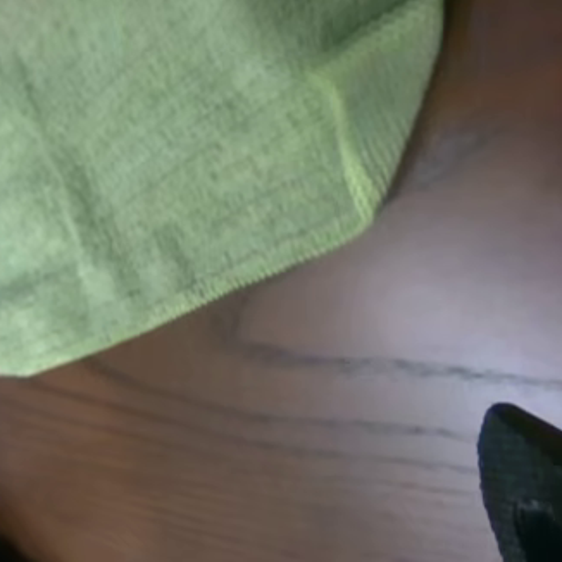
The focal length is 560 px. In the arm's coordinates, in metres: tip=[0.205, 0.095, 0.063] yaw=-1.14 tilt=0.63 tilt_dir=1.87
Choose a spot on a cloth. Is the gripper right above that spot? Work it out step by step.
Cloth: pixel (137, 102)
Where the gripper would land: (385, 299)
Error right in the image ≈ -0.087 m
Error up in the image ≈ 0.047 m
Image right, in the arm's axes = (cos(yaw), sin(yaw)) = (cos(-1.14), sin(-1.14)) = (0.418, -0.909)
Image up, in the arm's axes = (-sin(yaw), cos(yaw)) = (0.909, 0.418)
Move = error right × image right + error up × image up = -0.087 × (0.418, -0.909) + 0.047 × (0.909, 0.418) = (0.006, 0.099) m
Target = tip + move = (0.205, 0.095) + (0.006, 0.099) = (0.211, 0.194) m
Length of the move = √(0.006² + 0.099²) = 0.099 m
Lined up (within 0.02 m)? 0.099 ≥ 0.02, so no
